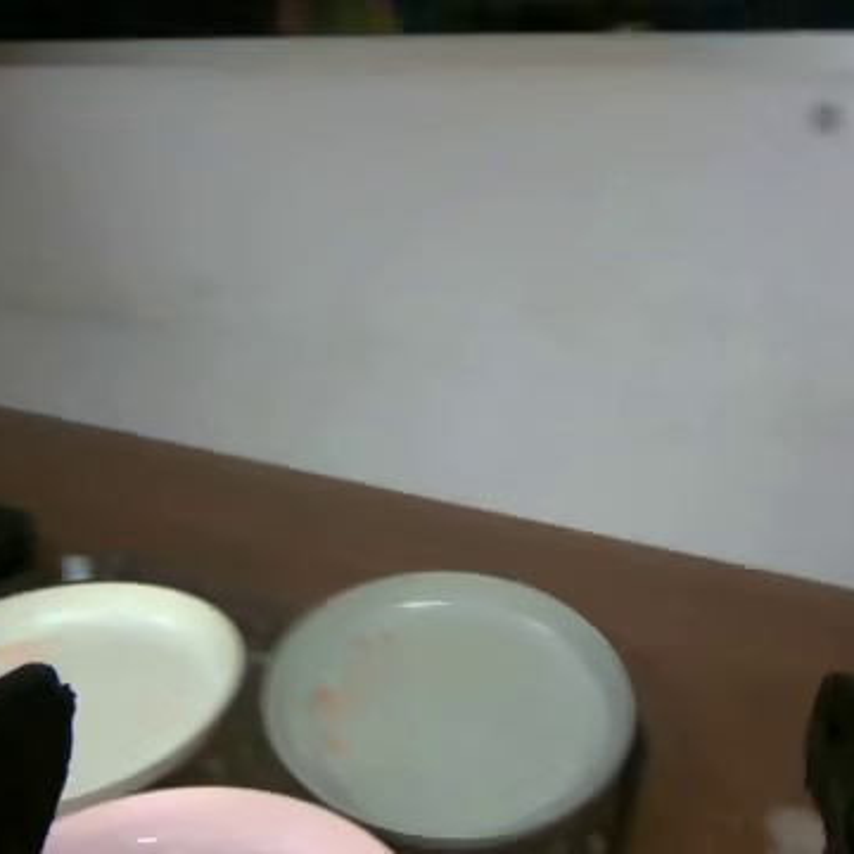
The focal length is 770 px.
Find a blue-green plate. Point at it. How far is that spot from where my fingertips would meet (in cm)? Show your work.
Where the fingertips would meet: pixel (432, 707), depth: about 9.5 cm
Blue-green plate: pixel (447, 708), depth: about 42.1 cm
Ahead = object depth - fingertip depth = 42.1 - 9.5 = 32.6 cm
Right of the fingertips: about 0.7 cm
Down from the fingertips: about 12.1 cm
Distance = sqrt(ahead^2 + right^2 + down^2) = sqrt(32.6^2 + 0.7^2 + 12.1^2) = 34.8 cm
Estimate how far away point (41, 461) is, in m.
0.739
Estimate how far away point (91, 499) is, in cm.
66.3
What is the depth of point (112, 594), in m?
0.485
